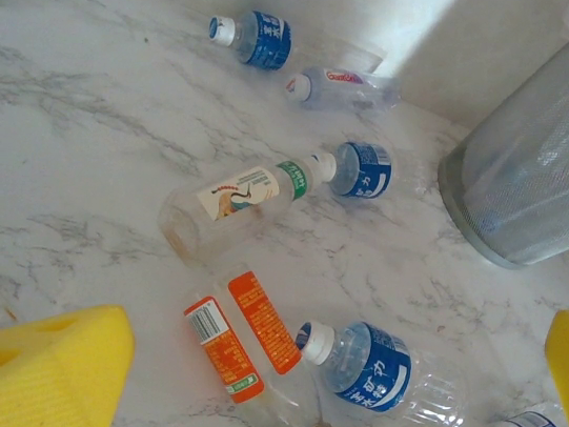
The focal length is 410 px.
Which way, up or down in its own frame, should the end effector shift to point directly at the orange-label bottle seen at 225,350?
down
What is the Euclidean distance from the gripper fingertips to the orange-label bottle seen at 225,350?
8.4 in
